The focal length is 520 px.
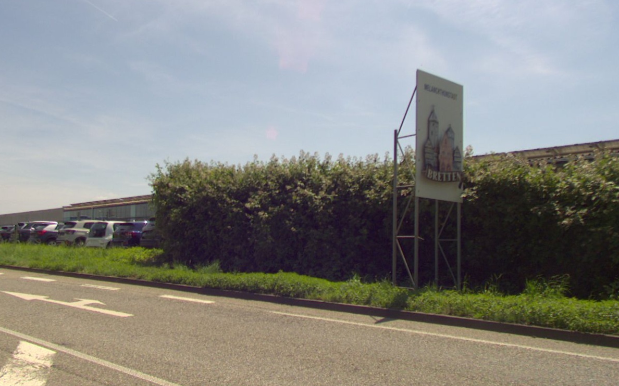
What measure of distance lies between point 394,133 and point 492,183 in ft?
7.24

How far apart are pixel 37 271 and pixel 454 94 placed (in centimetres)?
1279

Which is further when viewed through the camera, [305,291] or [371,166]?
[371,166]

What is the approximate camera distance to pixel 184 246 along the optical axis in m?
14.9

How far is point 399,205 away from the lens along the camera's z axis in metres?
11.7

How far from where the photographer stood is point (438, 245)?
10952mm

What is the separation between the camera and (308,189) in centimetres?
1314

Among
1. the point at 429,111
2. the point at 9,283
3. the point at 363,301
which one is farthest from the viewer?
the point at 9,283

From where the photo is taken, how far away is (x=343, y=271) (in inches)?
465

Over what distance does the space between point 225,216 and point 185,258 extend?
1.85 meters

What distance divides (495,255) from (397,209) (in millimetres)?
2175

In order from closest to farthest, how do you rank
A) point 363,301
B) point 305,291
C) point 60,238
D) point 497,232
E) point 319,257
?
point 363,301 → point 305,291 → point 497,232 → point 319,257 → point 60,238

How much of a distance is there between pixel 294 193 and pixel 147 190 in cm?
597

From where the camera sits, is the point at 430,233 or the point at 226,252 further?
the point at 226,252

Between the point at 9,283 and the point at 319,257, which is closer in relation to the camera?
the point at 319,257

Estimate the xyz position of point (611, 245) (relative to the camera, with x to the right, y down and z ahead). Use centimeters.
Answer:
(499, 86, 939)

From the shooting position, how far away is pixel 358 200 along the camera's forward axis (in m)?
12.1

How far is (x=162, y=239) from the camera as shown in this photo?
16.7m

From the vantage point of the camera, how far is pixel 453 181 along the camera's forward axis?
10.4 meters

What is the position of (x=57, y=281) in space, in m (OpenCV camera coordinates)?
(-7.23, 2.45, 14.06)

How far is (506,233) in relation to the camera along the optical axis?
1083 centimetres

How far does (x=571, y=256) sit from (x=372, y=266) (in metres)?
4.11

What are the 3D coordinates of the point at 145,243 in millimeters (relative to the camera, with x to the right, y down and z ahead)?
(-5221, 1571, 16044)
